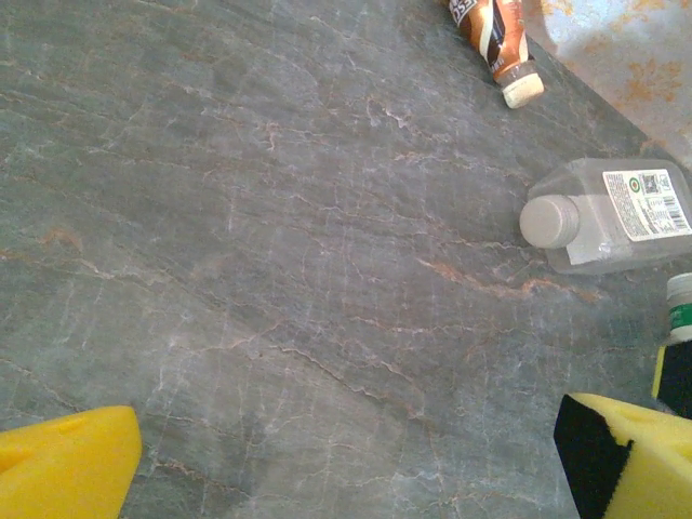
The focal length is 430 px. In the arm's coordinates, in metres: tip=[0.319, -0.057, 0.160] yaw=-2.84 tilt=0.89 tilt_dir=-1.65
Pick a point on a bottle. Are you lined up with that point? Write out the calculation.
Bottle: pixel (601, 215)
Going straight down, the gripper lands at: (229, 418)
Error right in the image ≈ 0.247 m
Error up in the image ≈ 0.138 m
Image right, in the arm's axes = (cos(yaw), sin(yaw)) = (cos(-2.84), sin(-2.84)) = (-0.955, -0.297)
Image up, in the arm's axes = (-sin(yaw), cos(yaw)) = (0.297, -0.955)
Move = error right × image right + error up × image up = 0.247 × (-0.955, -0.297) + 0.138 × (0.297, -0.955) = (-0.195, -0.205) m
Goal = tip + move = (0.319, -0.057) + (-0.195, -0.205) = (0.124, -0.262) m
Distance to move = √((-0.195)² + (-0.205)²) = 0.283 m
Lined up (within 0.02 m)? 0.283 ≥ 0.02, so no
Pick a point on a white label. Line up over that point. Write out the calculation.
White label: pixel (642, 195)
Going straight down, the gripper lands at: (229, 418)
Error right in the image ≈ 0.306 m
Error up in the image ≈ 0.168 m
Image right, in the arm's axes = (cos(yaw), sin(yaw)) = (cos(-2.84), sin(-2.84)) = (-0.955, -0.297)
Image up, in the arm's axes = (-sin(yaw), cos(yaw)) = (0.297, -0.955)
Move = error right × image right + error up × image up = 0.306 × (-0.955, -0.297) + 0.168 × (0.297, -0.955) = (-0.242, -0.251) m
Goal = tip + move = (0.319, -0.057) + (-0.242, -0.251) = (0.077, -0.308) m
Distance to move = √((-0.242)² + (-0.251)²) = 0.349 m
Lined up before moving (within 0.02 m)? 0.349 ≥ 0.02, so no
